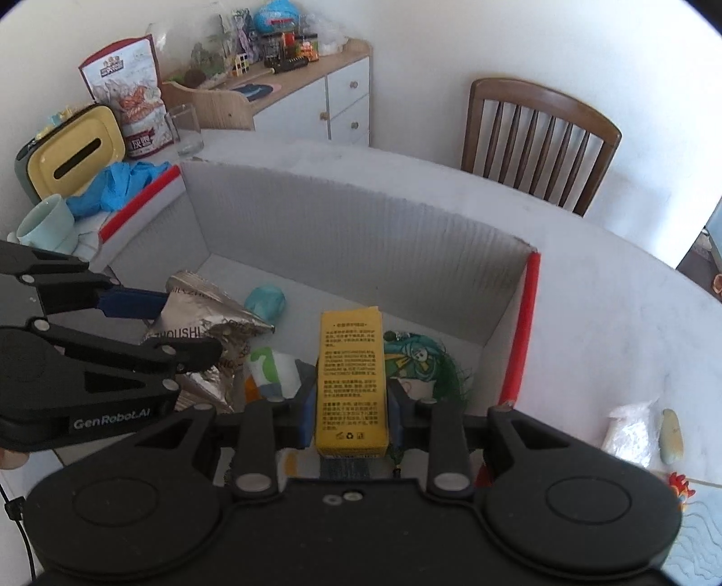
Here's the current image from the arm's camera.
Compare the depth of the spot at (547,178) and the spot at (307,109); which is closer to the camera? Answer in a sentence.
Weighing the spot at (547,178) against the spot at (307,109) for camera distance, the nearer is the spot at (307,109).
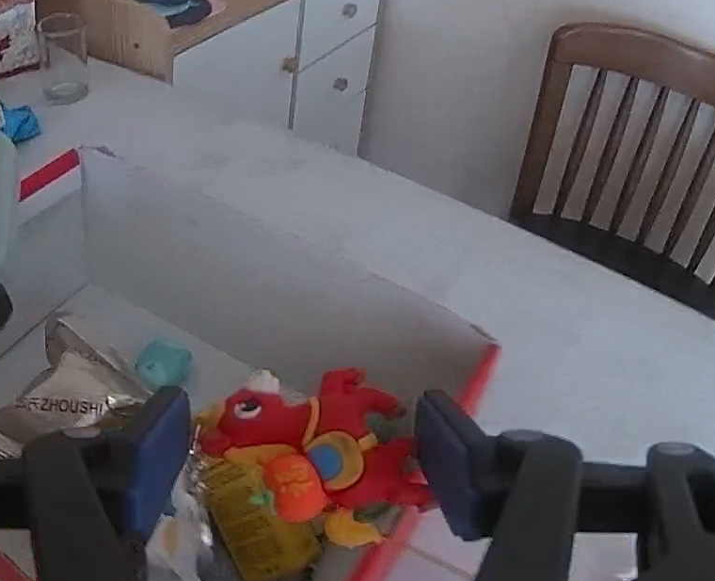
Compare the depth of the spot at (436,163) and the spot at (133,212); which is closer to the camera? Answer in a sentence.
Weighing the spot at (436,163) against the spot at (133,212) for camera distance, the nearer is the spot at (133,212).
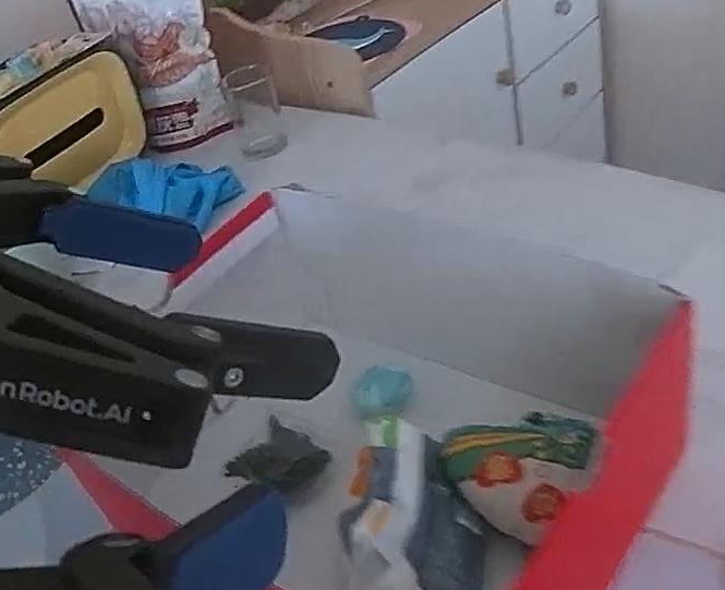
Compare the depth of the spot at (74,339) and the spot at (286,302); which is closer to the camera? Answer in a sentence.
Weighing the spot at (74,339) against the spot at (286,302) for camera distance, the nearer is the spot at (74,339).
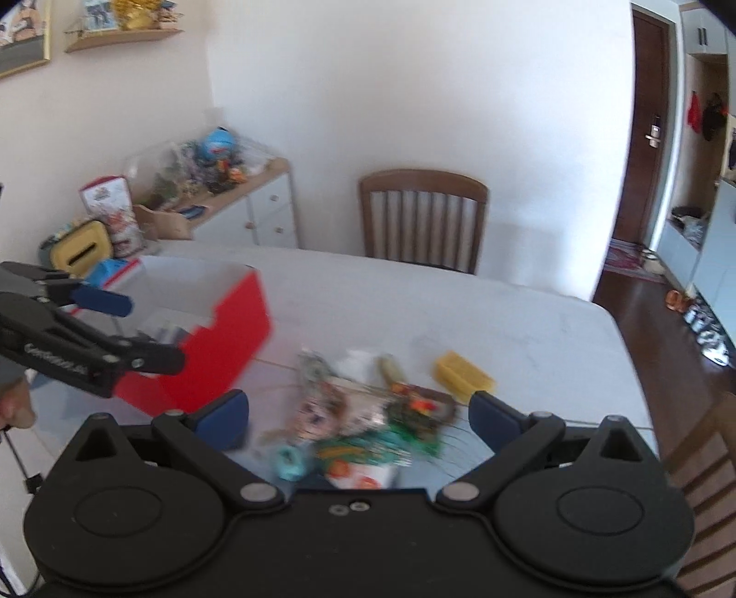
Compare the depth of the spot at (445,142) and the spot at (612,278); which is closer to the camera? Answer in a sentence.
Weighing the spot at (445,142) against the spot at (612,278) for camera distance, the nearer is the spot at (445,142).
